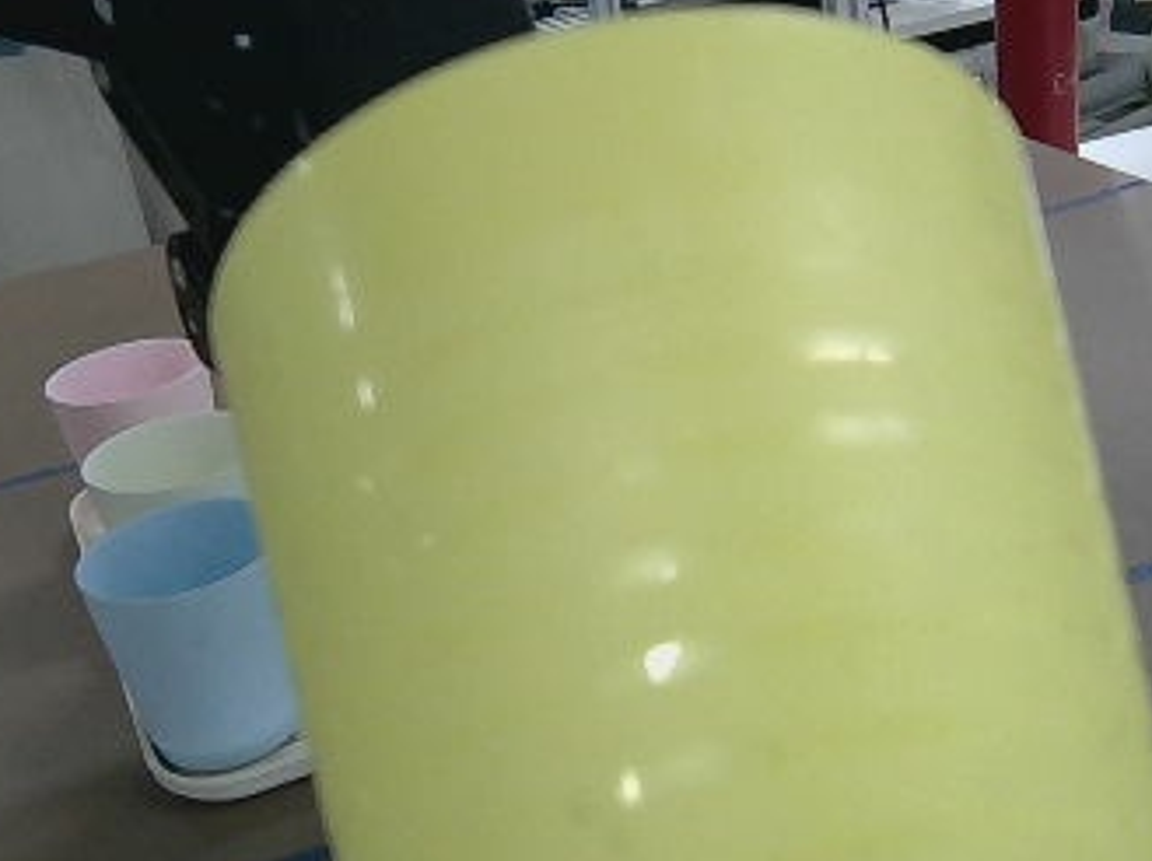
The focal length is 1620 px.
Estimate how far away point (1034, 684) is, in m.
0.120
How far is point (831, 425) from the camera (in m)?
0.119
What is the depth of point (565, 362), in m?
0.120
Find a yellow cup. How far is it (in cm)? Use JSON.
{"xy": [646, 365], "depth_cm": 11.9}
